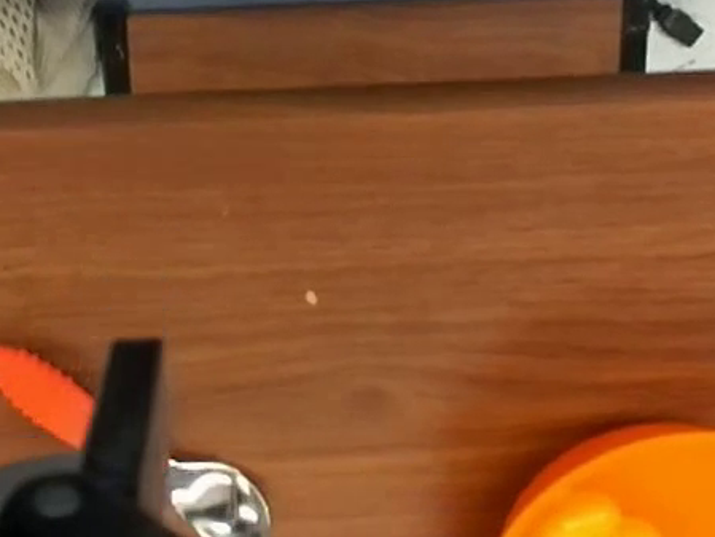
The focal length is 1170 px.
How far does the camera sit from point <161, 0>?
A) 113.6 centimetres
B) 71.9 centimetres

A

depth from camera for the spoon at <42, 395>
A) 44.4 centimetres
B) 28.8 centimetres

A

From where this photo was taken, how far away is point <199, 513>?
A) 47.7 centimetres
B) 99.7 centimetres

A

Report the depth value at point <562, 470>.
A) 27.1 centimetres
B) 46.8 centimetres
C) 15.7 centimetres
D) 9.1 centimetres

B

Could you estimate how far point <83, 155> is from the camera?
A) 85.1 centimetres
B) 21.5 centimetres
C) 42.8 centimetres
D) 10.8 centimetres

C

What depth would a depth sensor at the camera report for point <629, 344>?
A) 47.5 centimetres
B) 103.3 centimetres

A

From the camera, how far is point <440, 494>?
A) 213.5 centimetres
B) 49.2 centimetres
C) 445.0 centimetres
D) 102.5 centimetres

B

